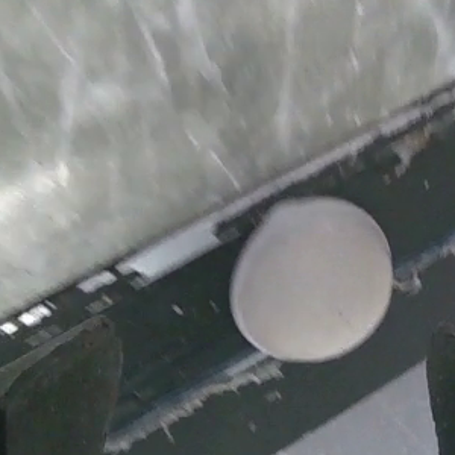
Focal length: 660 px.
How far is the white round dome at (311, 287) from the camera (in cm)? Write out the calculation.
Physical size ≈ 6.4 cm
Edges: (311, 197), (311, 361)
Size in pixels = 361 − 197 = 164 px
Depth = focal length × physical size / size in pixels = 660 × 6.4 / 164 = 25.8 cm
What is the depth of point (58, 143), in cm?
19.0
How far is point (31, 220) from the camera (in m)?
0.196
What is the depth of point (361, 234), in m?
0.242
